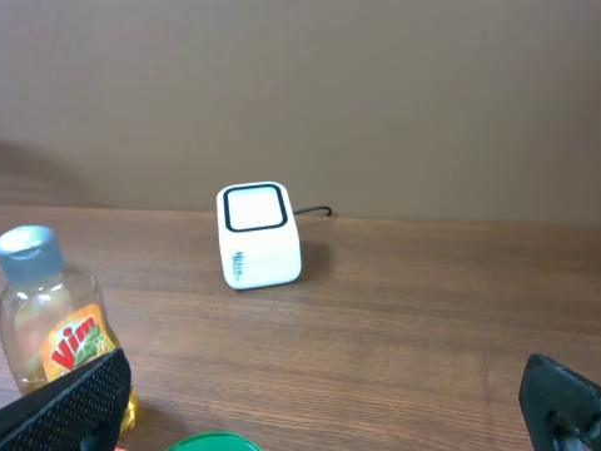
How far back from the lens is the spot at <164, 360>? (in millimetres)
About 385 mm.
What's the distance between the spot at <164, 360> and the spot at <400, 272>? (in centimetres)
About 28.0 cm.
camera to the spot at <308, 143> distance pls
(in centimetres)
About 61.4 cm.
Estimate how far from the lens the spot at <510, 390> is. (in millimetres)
About 322 mm.
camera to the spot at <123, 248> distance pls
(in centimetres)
About 60.2 cm.
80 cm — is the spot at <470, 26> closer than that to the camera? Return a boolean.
True
